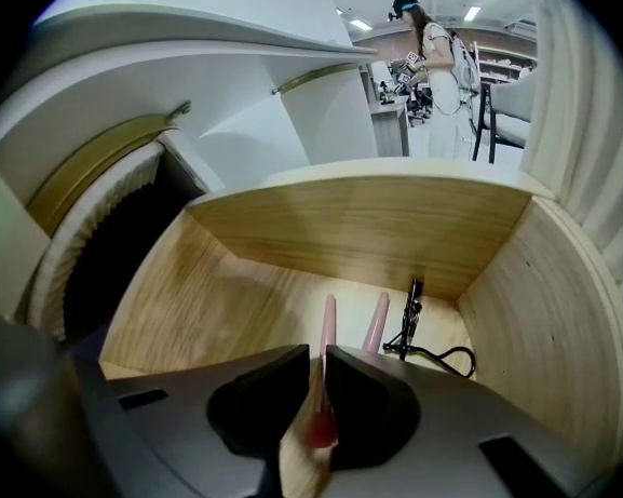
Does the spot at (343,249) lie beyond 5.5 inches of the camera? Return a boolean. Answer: False
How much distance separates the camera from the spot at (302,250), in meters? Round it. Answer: 0.13 meters
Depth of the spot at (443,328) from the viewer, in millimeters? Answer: 84 millimeters
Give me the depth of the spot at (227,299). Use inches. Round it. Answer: 7 inches
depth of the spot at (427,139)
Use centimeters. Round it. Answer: 102 centimeters
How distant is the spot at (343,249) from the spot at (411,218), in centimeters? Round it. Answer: 5 centimeters
